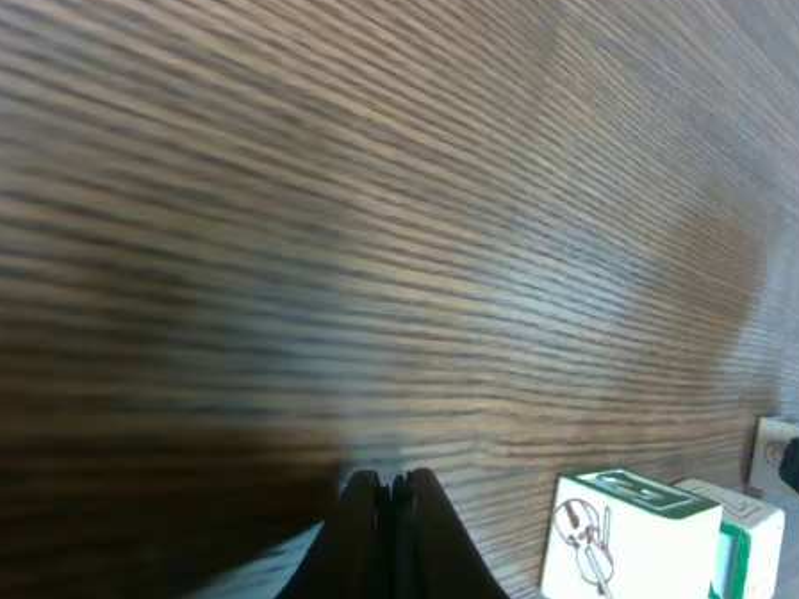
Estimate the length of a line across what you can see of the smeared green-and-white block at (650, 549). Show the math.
True span: about 3.8 cm
Edge pixels: (550, 534), (714, 559)
Span in the image = sqrt((714 - 550)^2 + (559 - 534)^2) = 166 px
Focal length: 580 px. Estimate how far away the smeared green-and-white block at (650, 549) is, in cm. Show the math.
Distance from the camera = focal length * true span / span in the image = 580 * 3.8 / 166 = 13.3 cm
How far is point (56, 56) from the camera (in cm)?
6.5
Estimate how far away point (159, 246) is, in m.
0.07
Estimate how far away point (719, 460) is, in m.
0.22
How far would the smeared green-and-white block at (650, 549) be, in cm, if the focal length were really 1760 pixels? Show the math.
Distance from the camera = focal length * true span / span in the image = 1760 * 3.8 / 166 = 40.3 cm
